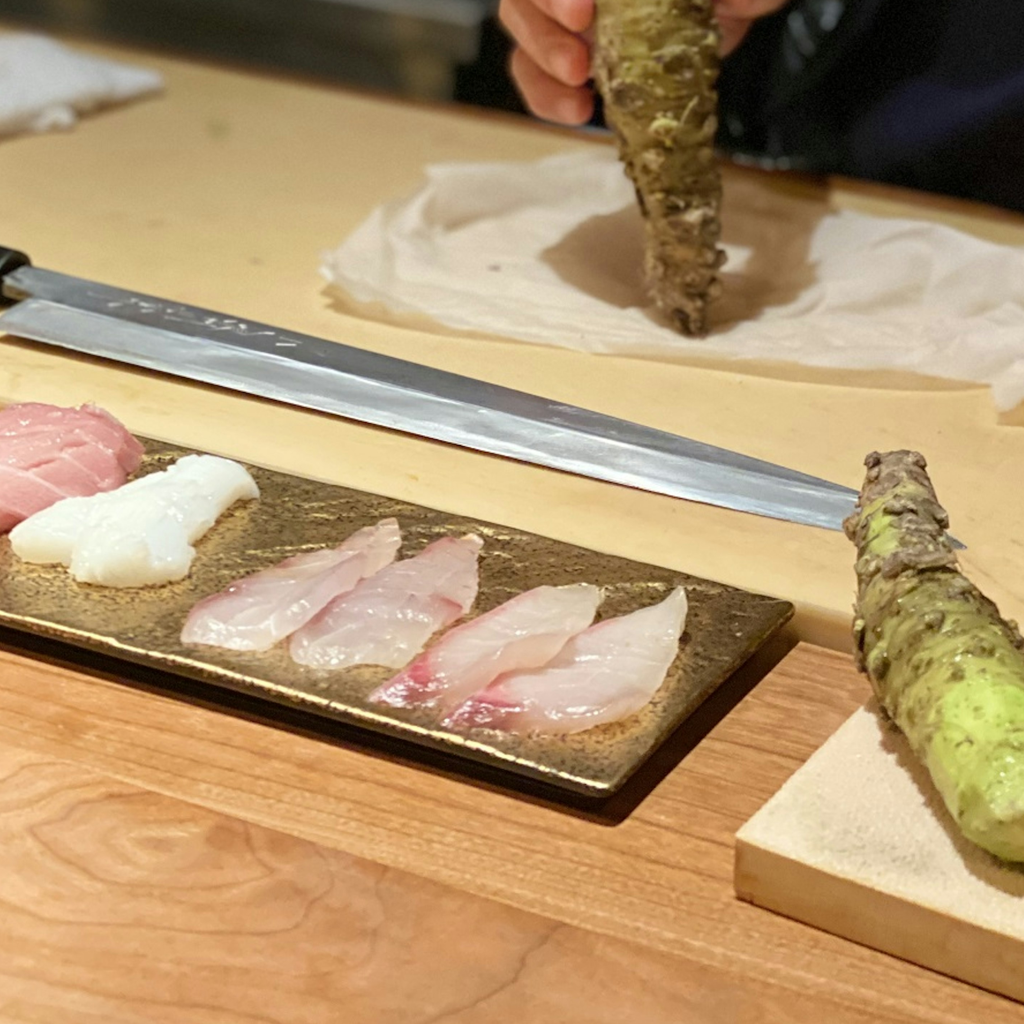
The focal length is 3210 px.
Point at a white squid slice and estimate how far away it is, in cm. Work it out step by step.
Position in the image: (135, 524)
Endpoints: (19, 558), (255, 484)
Apparent size = √((255 − 19)² + (558 − 484)²) = 247 px
Actual size ≈ 7.1 cm
Depth = focal length × actual size ÷ apparent size = 3210 × 7.1 ÷ 247 = 92.3 cm
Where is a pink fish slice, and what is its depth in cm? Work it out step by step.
Position in the image: (586, 675)
Endpoints: (447, 723), (685, 620)
Apparent size = √((685 − 447)² + (723 − 620)²) = 259 px
Actual size ≈ 7.1 cm
Depth = focal length × actual size ÷ apparent size = 3210 × 7.1 ÷ 259 = 88.0 cm
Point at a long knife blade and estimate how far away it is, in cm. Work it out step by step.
Position in the image: (405, 399)
Endpoints: (6, 296), (848, 509)
Apparent size = √((848 − 6)² + (509 − 296)²) = 869 px
Actual size ≈ 28.5 cm
Depth = focal length × actual size ÷ apparent size = 3210 × 28.5 ÷ 869 = 105.3 cm
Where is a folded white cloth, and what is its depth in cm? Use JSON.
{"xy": [770, 290], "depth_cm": 118.6}
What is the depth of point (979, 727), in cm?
81.3
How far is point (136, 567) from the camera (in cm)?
91.6
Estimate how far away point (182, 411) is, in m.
1.04
